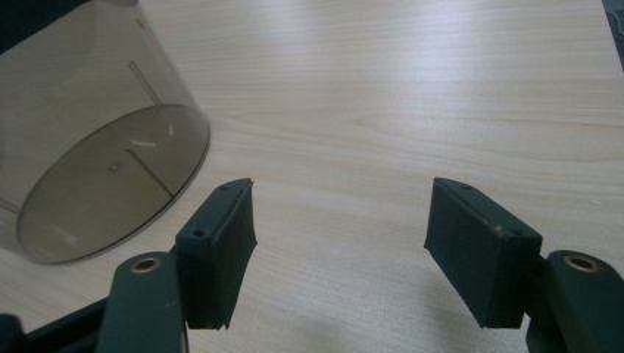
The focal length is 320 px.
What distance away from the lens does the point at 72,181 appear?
15.2 cm

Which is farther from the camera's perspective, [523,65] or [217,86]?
[217,86]

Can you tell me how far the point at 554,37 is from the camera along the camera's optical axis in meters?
0.195

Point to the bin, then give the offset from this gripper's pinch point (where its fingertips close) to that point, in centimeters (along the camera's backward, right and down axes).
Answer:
(94, 155), offset (-4.0, -11.3, -1.9)

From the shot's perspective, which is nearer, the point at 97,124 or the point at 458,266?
the point at 458,266

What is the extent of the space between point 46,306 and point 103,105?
0.355 ft

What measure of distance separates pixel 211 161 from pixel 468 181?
0.486ft

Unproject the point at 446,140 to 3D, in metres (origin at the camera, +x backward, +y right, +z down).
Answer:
(-0.165, 0.070, -0.019)

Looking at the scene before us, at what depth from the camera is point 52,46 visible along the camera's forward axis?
128 mm

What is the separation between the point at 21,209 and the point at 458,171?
8.25 inches

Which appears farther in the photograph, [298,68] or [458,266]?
[298,68]

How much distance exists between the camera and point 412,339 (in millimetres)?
112

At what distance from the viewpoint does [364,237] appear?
0.465ft

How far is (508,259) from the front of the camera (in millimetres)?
68

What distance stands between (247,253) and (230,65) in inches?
9.20

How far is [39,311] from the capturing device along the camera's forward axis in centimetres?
16.2

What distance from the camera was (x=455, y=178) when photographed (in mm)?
149

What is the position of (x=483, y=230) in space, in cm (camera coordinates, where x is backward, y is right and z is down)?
(-7.3, 4.0, 1.2)
